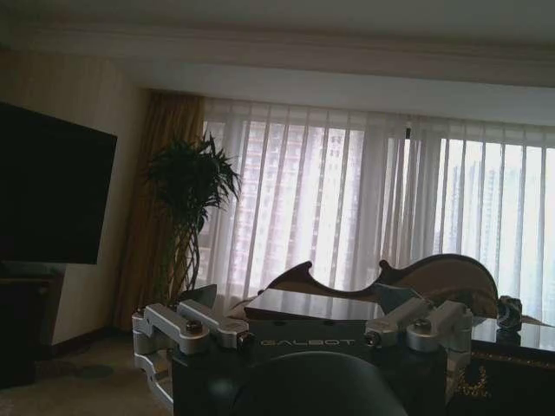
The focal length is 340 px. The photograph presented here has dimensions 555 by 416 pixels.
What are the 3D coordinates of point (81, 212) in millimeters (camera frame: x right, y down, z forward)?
(-1327, 11, 2280)

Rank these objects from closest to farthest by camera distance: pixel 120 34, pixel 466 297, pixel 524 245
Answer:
pixel 466 297 < pixel 120 34 < pixel 524 245

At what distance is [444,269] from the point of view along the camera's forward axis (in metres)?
2.378

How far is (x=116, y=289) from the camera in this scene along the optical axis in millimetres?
3109

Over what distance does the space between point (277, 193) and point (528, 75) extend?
6.658ft

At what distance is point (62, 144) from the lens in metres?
2.206

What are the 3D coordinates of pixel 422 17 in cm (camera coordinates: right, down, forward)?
(87.1, -117.1, 205.5)

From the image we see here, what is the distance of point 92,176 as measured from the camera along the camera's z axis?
2.326m

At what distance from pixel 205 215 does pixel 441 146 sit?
2.200 meters

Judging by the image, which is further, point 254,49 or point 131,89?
point 131,89

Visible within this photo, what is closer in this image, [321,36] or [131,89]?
[321,36]

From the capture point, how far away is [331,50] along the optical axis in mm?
2357

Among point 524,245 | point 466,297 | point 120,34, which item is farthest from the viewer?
point 524,245

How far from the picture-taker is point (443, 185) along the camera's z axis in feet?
10.102

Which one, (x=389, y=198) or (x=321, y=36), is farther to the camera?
(x=389, y=198)

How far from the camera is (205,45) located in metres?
2.440

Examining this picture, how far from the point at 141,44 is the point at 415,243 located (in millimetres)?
2743

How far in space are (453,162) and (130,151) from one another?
2.896m

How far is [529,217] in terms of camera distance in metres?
2.968

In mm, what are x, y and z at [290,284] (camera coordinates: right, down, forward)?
(81, 532, 2471)

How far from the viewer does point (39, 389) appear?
6.409 feet

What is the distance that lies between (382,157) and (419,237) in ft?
2.615

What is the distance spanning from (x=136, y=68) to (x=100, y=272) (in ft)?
5.530
